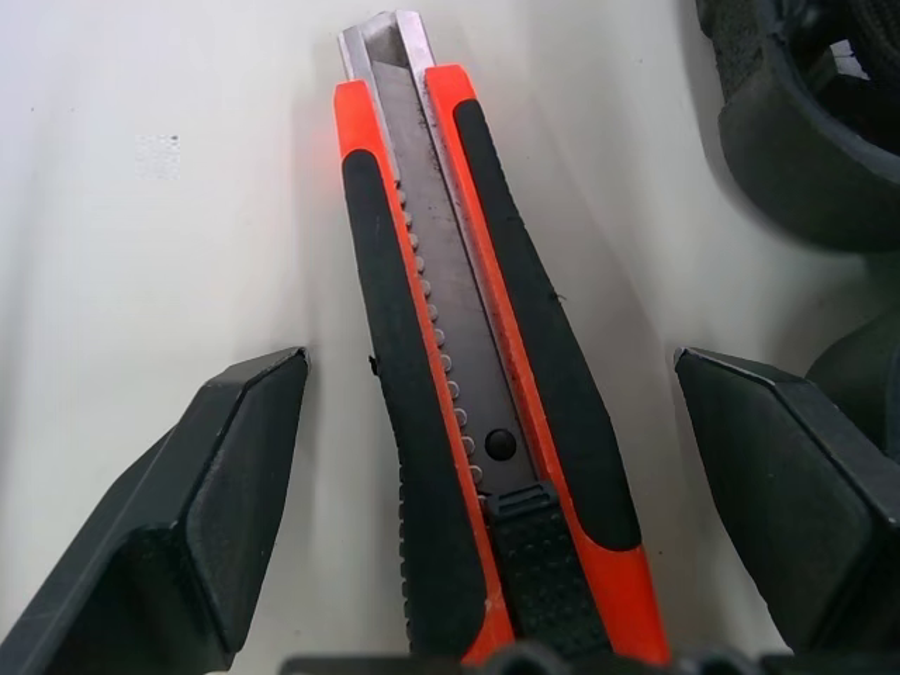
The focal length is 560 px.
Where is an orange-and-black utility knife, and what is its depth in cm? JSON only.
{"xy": [521, 533], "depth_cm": 7.6}
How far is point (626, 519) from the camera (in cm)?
8.0
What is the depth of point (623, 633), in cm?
7.4
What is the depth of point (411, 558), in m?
0.08
